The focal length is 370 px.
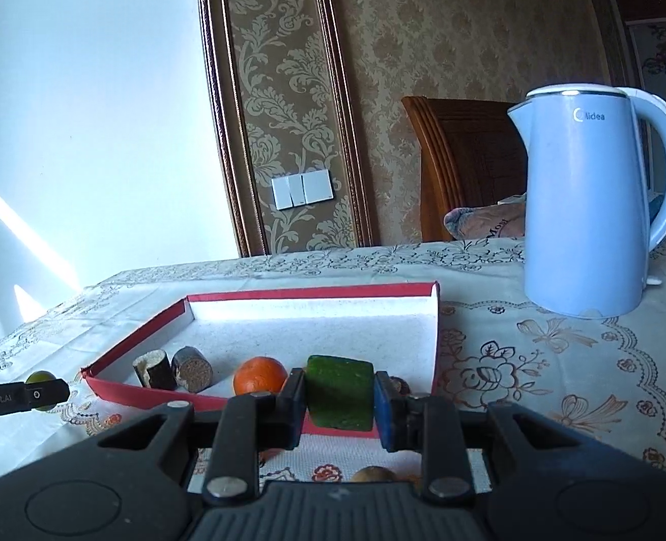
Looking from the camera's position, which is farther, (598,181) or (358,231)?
(358,231)

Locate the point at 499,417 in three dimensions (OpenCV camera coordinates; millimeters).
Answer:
(39, 34, 77)

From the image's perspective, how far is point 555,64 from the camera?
5.204ft

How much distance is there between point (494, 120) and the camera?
1.335m

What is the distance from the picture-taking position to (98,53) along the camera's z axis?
80.3 cm

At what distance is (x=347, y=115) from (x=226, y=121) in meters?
0.372

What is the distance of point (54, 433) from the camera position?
261 mm

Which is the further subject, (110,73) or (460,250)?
(110,73)

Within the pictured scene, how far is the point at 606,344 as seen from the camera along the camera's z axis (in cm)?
26.5

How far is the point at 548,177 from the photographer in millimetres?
331

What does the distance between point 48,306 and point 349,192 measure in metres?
0.994

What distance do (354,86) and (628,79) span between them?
2.559m

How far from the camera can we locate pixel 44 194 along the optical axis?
2.730 ft

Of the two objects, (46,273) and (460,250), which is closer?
(460,250)

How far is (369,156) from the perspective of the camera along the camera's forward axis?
3.949ft

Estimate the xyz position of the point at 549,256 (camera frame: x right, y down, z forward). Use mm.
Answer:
(222, -17, 345)

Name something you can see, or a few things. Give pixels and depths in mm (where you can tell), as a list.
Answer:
- blocky green fruit chunk (340,396): 130 mm
- red box (111,389): 292 mm
- brownish fruit (373,474)
- light blue electric kettle (589,203): 301 mm

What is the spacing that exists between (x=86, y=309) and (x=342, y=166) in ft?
2.658
